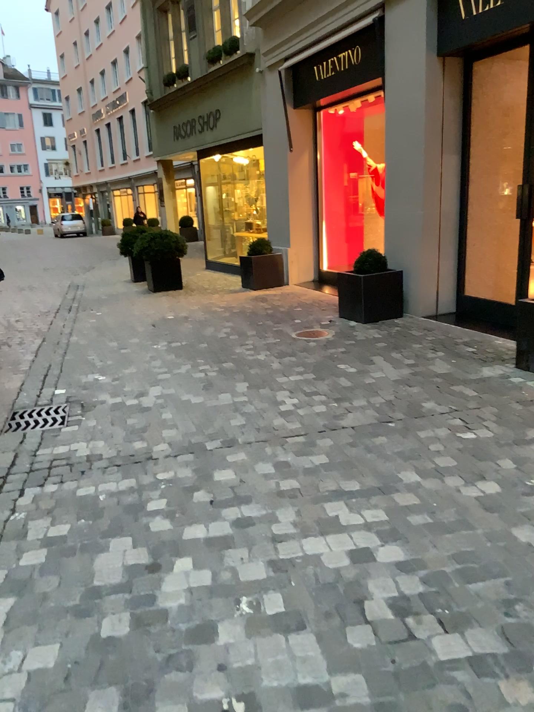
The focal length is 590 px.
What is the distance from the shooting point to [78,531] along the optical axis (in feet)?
8.10

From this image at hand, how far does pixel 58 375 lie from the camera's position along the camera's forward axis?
4.88 meters

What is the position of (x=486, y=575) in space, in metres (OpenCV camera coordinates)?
(0.75, 0.77, 2.01)

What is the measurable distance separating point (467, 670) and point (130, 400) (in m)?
2.97

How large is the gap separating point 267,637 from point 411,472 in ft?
4.13

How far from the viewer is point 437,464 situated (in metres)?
2.87

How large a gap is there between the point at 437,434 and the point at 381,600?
4.87 feet

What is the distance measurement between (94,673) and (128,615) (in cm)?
25

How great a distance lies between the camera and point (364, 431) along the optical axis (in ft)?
11.0

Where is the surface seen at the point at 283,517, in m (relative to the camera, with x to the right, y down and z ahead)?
(0.07, 0.71, 2.47)

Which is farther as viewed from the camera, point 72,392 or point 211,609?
point 72,392

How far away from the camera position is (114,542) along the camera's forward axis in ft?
7.76

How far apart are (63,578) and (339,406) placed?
2.07 m

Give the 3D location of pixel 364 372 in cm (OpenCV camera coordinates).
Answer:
(73, 18, 440)

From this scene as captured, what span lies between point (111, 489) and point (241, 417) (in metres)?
1.05

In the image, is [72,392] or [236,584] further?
[72,392]

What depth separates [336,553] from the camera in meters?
2.19

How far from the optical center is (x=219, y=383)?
14.3 feet

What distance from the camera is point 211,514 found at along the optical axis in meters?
2.53

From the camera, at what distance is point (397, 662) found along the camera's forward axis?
166 centimetres
